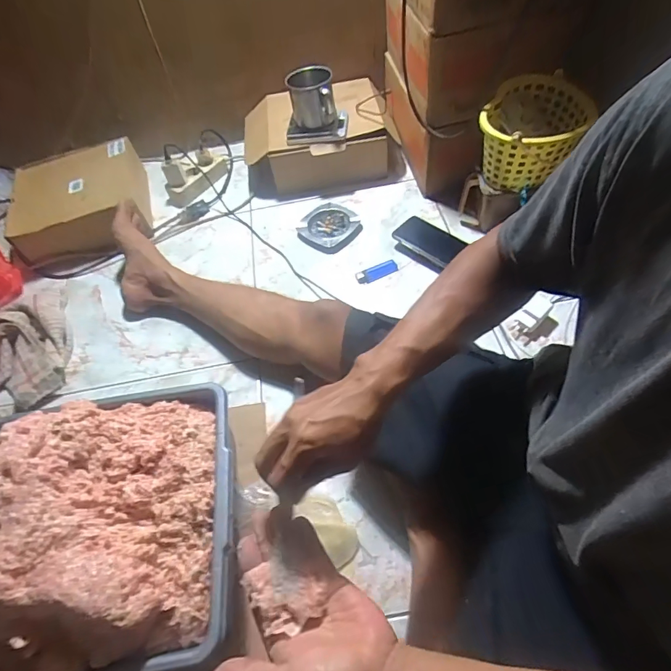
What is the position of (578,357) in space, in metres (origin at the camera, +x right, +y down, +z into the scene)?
(0.208, 0.019, 0.368)

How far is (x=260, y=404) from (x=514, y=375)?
38.1cm

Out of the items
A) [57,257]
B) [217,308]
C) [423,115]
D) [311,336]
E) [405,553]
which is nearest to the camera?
[405,553]

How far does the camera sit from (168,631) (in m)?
0.438

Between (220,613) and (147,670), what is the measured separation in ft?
0.250

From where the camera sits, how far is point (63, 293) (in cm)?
87.6

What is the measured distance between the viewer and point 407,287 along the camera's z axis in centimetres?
79.1

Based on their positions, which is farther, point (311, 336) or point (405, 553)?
point (311, 336)

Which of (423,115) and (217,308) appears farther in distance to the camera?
(423,115)

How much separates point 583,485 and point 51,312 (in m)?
0.886

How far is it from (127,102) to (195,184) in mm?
446

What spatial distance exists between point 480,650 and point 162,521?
0.347 meters

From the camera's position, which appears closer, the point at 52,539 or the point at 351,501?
the point at 52,539

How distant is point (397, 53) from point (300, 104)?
23.2 cm

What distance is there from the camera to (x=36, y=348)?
2.456 ft

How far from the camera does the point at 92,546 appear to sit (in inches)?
17.04

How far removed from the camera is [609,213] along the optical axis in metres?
0.274

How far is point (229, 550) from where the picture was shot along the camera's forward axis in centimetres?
45.9

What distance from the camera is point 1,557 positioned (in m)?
0.401

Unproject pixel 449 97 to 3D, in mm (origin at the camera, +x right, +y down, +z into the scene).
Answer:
(196, -409, 739)

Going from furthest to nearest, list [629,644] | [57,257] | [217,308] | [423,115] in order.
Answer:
[57,257] → [423,115] → [217,308] → [629,644]

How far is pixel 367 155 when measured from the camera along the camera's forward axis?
0.928 meters

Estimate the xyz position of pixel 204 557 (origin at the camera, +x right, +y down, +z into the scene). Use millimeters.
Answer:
(-142, 241, 467)
